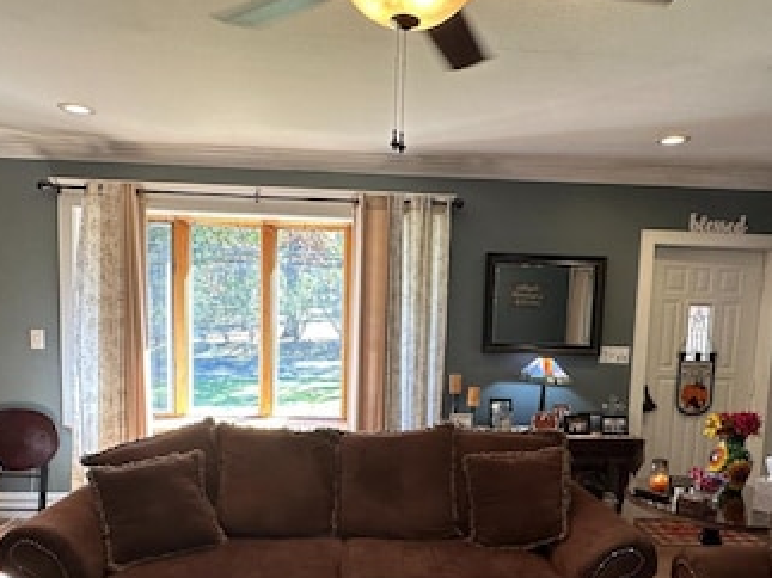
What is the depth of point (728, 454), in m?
2.820
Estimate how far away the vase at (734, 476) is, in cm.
278.5
